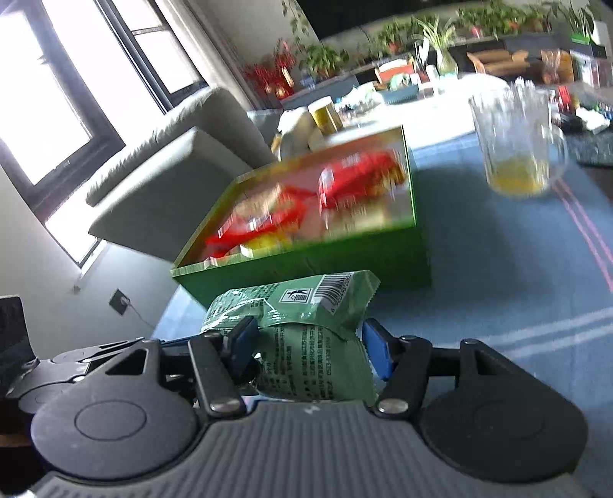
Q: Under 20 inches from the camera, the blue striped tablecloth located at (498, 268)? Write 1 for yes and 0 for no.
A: 1
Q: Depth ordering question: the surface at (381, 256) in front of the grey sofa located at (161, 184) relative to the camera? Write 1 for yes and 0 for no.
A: 1
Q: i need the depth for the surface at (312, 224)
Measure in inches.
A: 12.2 inches
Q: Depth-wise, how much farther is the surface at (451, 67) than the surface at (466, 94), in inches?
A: 5.8 inches
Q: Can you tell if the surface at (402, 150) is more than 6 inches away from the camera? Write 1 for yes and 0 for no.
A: 1
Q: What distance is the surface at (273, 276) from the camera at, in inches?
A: 10.1 inches
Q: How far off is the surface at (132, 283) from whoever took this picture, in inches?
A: 43.3 inches
